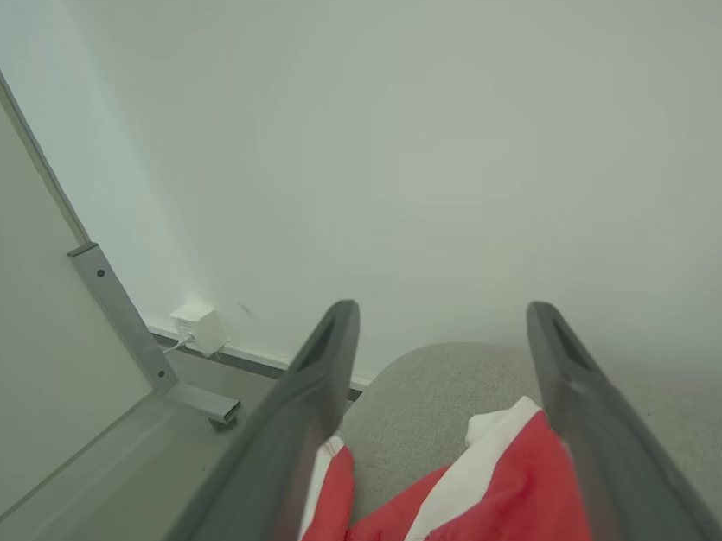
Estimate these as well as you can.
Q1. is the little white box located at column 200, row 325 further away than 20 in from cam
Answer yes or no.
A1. Yes.

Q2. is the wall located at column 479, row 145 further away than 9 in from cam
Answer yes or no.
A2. Yes.

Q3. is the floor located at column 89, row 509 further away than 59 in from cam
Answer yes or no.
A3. No.

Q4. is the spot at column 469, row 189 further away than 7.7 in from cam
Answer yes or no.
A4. Yes.

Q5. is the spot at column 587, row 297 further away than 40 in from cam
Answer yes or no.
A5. No.

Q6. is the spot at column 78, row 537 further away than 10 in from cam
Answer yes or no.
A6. Yes.

